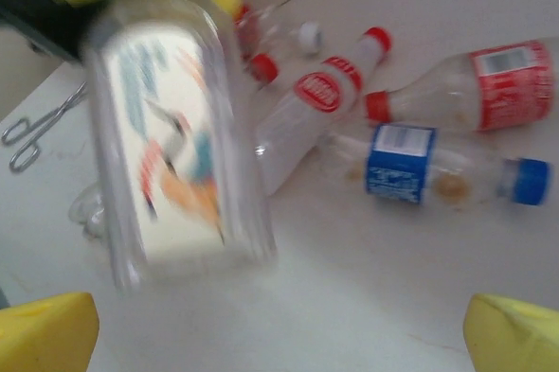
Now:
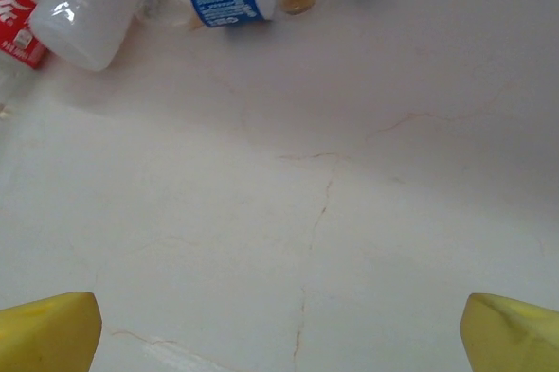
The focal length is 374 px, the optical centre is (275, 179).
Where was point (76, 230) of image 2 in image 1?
[200, 329]
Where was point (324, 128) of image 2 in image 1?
[457, 322]
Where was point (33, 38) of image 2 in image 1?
hidden
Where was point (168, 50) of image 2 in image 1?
[321, 194]
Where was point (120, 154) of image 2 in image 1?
[257, 274]
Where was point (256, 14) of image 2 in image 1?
[417, 202]
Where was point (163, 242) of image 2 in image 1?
out of view
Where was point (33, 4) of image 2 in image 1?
hidden
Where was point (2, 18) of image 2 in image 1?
hidden
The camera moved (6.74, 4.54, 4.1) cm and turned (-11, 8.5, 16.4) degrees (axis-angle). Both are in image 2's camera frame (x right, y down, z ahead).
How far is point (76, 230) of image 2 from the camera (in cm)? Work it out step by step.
Same point in image 1: (200, 329)
Lens distortion: small
With the camera's turn undone = (200, 329) rotated by (11, -8.5, -16.4) degrees = (182, 277)
Shift in x = 182 - 76 = 106 px
Pixels from centre = 182 - 275 = -93 px
Depth = (focal length * move right - pixels from centre * move ahead) / shift = (374 * 6.74 - (-93) * 4.1) / 106 = (2520.76 - (-381.3)) / 106 = 2902.06 / 106 = 27.4 cm
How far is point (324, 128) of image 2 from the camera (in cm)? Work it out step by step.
Same point in image 1: (457, 322)
Lens distortion: small
With the camera's turn undone = (457, 322) rotated by (11, -8.5, -16.4) degrees = (407, 196)
Shift in x = 407 - 324 = 83 px
Pixels from centre = 407 - 275 = 132 px
Depth = (focal length * move right - pixels from centre * move ahead) / shift = (374 * 6.74 - 132 * 4.1) / 83 = (2520.76 - 541.2) / 83 = 1979.56 / 83 = 23.9 cm
